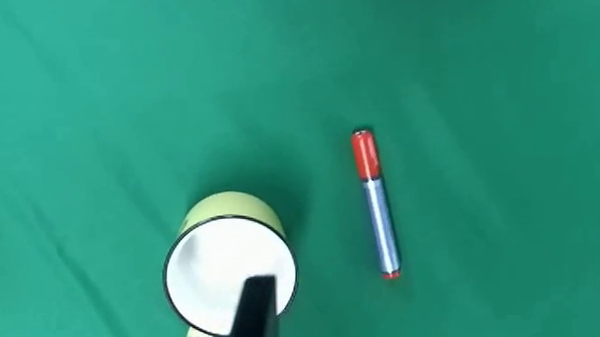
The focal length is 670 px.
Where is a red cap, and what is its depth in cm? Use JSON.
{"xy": [362, 137], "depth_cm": 53.3}
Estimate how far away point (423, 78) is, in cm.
53.8
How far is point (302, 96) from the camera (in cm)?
52.8
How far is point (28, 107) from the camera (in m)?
0.501
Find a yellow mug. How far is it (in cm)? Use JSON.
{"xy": [229, 246], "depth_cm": 55.4}
